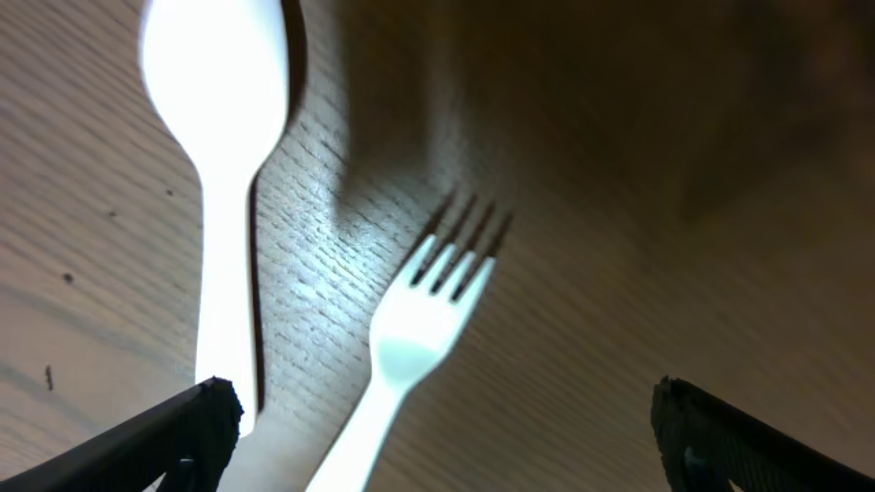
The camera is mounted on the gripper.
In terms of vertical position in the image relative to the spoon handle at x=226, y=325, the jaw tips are further down.
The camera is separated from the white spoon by 4.0in.
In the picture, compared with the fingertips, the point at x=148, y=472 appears lower.
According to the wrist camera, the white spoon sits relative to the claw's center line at 2.6in up.
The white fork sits 1.5in from the gripper's fingertips.
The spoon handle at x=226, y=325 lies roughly 3.2in from the fingertips.
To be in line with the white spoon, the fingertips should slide 2.0in left.
